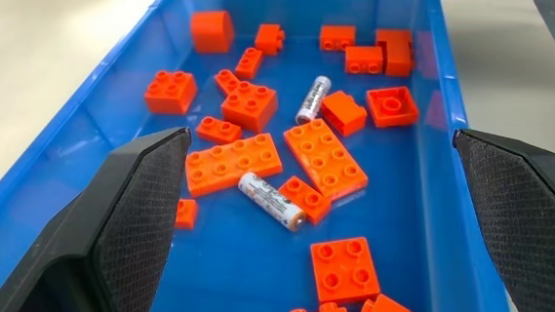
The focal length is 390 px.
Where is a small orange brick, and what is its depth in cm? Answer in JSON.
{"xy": [187, 207], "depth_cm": 23.1}
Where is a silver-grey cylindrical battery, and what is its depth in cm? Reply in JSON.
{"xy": [283, 210], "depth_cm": 22.2}
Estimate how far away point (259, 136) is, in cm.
26.4
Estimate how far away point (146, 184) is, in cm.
7.3
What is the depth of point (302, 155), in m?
0.25
